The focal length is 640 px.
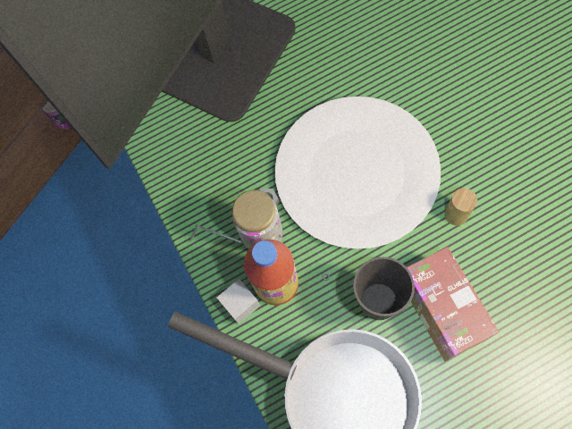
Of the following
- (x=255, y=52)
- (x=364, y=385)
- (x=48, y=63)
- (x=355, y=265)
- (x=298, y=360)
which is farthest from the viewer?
(x=255, y=52)

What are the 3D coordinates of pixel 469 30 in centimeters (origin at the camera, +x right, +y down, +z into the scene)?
(30.7, -30.7, 106.2)

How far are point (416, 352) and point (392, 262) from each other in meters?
0.148

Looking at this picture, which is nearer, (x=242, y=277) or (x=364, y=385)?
(x=364, y=385)

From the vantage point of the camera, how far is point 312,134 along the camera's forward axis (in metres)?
1.010

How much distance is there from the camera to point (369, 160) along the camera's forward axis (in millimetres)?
995

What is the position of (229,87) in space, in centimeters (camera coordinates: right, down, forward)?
(-9.4, -21.0, 104.9)

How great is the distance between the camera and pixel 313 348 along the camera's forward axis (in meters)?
0.843

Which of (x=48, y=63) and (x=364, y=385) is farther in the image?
(x=364, y=385)

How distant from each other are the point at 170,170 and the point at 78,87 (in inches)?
11.67

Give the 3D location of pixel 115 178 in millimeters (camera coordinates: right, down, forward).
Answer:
(-510, -108, 1905)

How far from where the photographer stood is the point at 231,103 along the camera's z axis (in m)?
1.039

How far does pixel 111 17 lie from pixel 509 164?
0.618 m

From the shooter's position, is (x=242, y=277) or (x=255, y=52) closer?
(x=242, y=277)

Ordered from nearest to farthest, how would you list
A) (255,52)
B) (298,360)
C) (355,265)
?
(298,360), (355,265), (255,52)

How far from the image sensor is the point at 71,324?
176.9 centimetres

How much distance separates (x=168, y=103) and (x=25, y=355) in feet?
3.406

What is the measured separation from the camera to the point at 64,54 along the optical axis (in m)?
0.691

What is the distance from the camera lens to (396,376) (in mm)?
886

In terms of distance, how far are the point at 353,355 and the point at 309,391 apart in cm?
7.9

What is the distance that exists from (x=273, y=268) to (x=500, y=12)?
24.22 inches

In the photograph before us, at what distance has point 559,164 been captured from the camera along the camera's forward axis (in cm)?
97.4

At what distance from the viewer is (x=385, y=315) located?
0.817 m
